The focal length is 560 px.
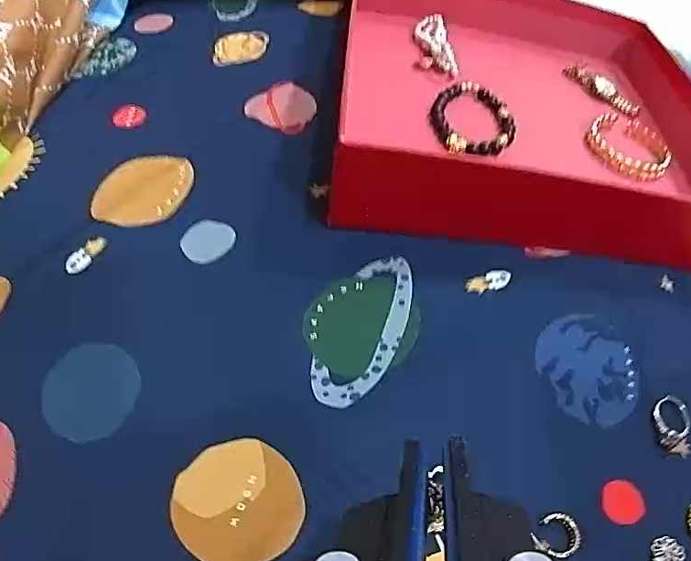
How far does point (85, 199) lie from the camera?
10.10 inches

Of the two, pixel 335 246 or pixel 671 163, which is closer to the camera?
pixel 335 246

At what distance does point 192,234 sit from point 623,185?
19.5 centimetres

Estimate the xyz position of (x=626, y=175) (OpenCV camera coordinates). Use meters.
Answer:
(0.174, -0.069, 0.318)

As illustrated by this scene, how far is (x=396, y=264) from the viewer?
248mm

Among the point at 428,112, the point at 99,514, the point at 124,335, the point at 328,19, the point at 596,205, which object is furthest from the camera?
the point at 328,19

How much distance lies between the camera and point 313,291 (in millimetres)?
236

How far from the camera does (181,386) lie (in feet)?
0.666

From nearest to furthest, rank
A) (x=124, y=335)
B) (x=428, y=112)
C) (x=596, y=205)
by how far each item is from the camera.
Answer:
(x=124, y=335) < (x=596, y=205) < (x=428, y=112)

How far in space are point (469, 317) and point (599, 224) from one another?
0.082 meters

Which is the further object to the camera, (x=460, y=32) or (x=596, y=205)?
(x=460, y=32)

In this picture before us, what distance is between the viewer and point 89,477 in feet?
0.579

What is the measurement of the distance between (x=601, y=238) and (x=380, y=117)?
14.1 centimetres

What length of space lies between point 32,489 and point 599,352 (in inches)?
9.43

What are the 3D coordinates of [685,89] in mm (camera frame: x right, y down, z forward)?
(236, -142, 332)

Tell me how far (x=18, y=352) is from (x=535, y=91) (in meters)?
0.349

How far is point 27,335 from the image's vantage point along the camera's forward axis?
20.7 centimetres

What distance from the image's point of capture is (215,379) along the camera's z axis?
0.207m

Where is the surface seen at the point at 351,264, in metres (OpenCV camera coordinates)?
(0.003, -0.007, 0.246)

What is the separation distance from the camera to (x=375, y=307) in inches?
9.22

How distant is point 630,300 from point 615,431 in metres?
0.075

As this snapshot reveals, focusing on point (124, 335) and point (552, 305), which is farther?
point (552, 305)

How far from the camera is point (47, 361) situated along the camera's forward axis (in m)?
0.202
